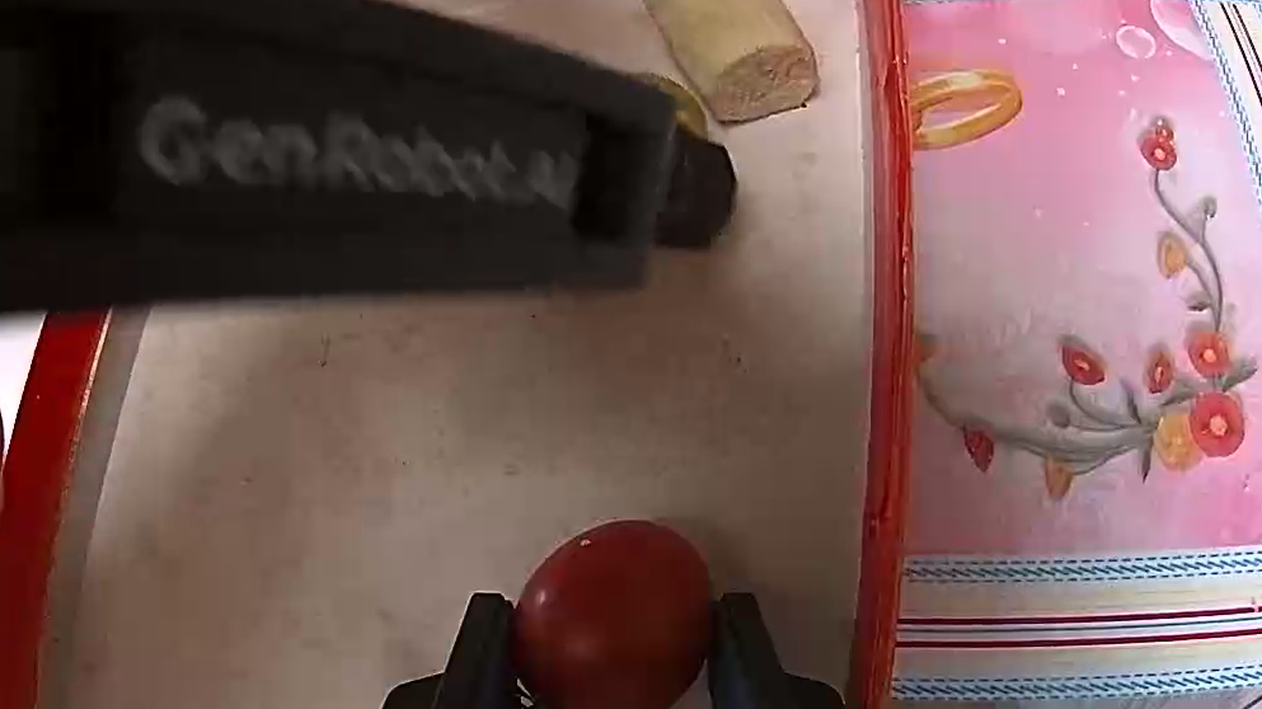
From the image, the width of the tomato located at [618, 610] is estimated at 3.2 cm.
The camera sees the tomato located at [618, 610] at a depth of 10.8 cm.
